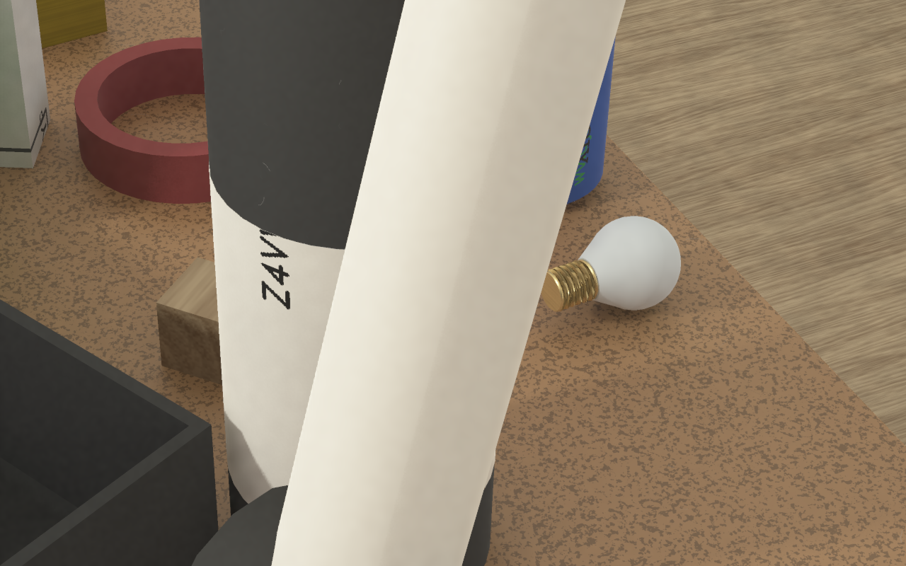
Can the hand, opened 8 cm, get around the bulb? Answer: yes
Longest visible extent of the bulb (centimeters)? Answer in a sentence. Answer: It's 4.5 cm long.
